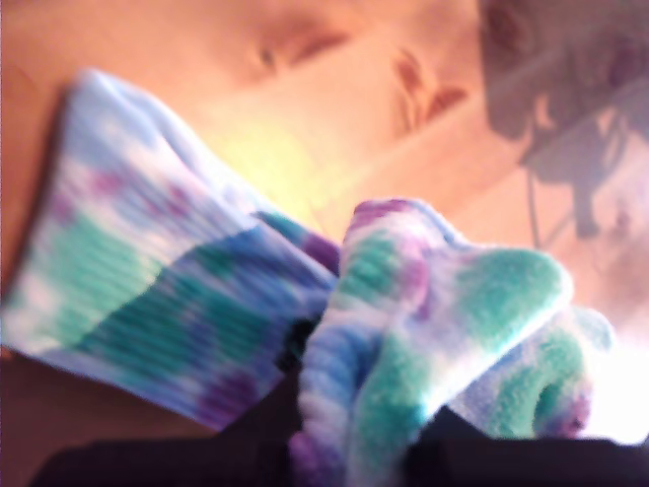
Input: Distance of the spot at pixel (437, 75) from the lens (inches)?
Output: around 8.6 inches
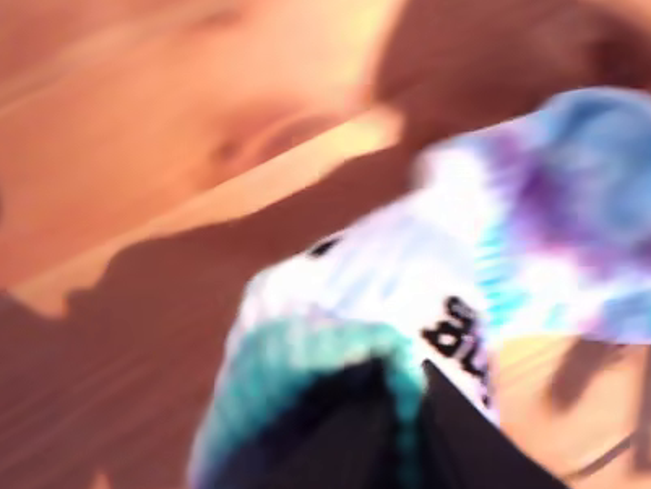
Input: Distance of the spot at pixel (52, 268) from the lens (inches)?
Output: around 8.9 inches
